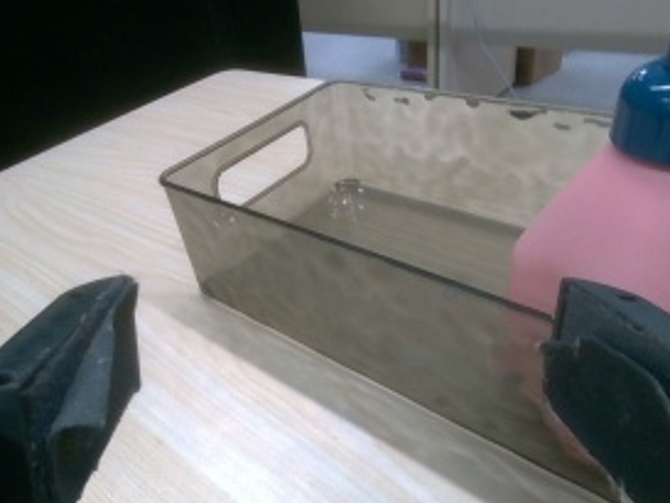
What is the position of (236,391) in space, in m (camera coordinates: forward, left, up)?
(0.251, 0.047, -0.067)

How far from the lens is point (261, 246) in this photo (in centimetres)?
24.0

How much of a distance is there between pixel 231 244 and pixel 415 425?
0.118 metres

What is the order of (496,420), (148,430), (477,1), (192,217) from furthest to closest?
(477,1)
(192,217)
(148,430)
(496,420)

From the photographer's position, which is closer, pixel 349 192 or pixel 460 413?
pixel 460 413

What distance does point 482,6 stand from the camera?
1.625m

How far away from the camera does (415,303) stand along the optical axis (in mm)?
196

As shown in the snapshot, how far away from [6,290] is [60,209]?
0.337 feet

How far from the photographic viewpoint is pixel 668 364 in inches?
2.91

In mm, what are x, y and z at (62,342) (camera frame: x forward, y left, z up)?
(70, 37, -12)

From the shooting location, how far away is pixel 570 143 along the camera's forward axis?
295mm

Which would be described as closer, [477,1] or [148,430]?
[148,430]

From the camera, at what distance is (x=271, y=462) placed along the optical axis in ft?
0.719

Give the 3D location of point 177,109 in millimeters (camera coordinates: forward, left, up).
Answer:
(580, 174, 157)

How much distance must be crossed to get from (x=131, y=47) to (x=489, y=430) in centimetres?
120.3

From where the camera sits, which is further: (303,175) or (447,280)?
(303,175)

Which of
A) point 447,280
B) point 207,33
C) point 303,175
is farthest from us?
point 207,33

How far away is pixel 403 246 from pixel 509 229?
6.5cm

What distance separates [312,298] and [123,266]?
0.170 meters

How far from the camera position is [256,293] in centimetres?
27.0

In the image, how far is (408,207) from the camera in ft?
1.201

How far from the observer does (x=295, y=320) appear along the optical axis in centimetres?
26.0

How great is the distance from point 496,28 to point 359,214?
4.915 feet
